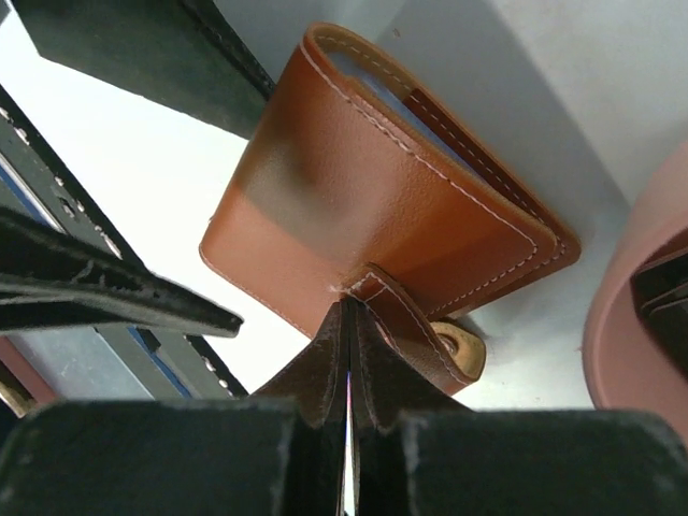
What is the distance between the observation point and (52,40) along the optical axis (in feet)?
0.42

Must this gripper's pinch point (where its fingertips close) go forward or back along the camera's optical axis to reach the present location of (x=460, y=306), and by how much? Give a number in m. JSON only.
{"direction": "back", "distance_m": 0.026}

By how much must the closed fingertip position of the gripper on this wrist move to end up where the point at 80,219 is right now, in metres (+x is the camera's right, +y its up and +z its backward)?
(-0.155, 0.039, -0.122)

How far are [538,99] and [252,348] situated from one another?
0.18 m

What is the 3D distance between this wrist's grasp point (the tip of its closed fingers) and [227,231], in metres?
0.05

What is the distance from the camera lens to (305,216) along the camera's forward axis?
0.415 feet

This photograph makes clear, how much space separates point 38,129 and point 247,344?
0.518ft

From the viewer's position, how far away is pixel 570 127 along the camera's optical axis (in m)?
0.10

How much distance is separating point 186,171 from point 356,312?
0.10 meters

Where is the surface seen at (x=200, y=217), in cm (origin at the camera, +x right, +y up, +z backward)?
(-6.2, 1.7, -20.1)

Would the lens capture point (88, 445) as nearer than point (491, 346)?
Yes

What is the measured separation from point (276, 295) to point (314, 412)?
0.09 metres

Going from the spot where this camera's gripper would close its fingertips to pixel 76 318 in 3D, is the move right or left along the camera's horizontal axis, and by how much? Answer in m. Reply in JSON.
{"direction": "left", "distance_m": 0.069}

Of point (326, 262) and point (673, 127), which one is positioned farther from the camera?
point (326, 262)

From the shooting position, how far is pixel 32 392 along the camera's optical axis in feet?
1.92

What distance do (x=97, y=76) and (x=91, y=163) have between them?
108 mm

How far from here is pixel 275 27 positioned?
128 millimetres

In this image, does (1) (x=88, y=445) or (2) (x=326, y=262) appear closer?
(1) (x=88, y=445)

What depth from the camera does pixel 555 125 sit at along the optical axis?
0.329 feet

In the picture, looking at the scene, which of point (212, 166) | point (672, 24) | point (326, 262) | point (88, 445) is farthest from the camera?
point (212, 166)

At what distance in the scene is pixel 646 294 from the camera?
91 mm

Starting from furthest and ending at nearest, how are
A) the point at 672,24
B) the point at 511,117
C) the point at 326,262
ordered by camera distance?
the point at 326,262
the point at 511,117
the point at 672,24

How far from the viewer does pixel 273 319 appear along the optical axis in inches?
8.40

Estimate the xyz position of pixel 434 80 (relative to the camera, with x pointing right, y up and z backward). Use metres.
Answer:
(0.022, 0.043, -0.111)

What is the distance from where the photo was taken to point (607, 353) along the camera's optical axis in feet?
0.25

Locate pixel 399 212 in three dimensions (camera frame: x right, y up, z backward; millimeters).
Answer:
(13, 11, -110)
